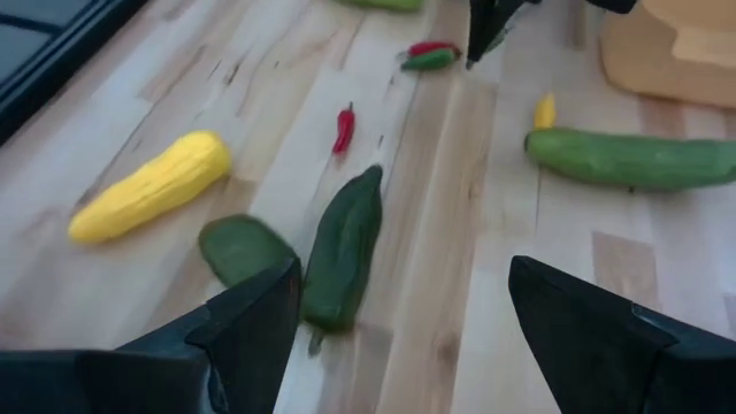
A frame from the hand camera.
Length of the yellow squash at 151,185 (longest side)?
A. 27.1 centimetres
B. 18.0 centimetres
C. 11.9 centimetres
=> C. 11.9 centimetres
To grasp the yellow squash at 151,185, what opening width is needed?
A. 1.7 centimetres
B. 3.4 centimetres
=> B. 3.4 centimetres
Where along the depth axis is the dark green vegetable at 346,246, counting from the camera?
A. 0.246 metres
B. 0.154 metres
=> A. 0.246 metres
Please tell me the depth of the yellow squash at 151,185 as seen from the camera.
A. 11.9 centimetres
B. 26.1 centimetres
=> B. 26.1 centimetres
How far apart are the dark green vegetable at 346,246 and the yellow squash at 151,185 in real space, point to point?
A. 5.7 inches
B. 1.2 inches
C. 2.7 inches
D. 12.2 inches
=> A. 5.7 inches
